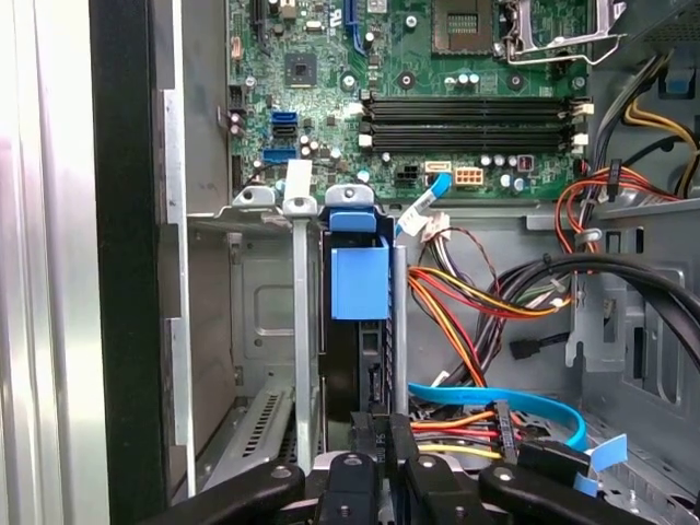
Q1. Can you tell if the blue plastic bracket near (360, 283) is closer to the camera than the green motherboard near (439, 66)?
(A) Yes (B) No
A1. (A) Yes

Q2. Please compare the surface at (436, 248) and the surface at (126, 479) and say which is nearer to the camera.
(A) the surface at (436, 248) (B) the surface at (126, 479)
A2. (B) the surface at (126, 479)

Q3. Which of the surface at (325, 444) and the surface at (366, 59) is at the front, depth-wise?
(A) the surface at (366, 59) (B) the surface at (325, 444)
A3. (B) the surface at (325, 444)

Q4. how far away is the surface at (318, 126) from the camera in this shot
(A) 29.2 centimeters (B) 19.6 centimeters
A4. (A) 29.2 centimeters

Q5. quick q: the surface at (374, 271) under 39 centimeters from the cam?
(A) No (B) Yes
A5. (B) Yes

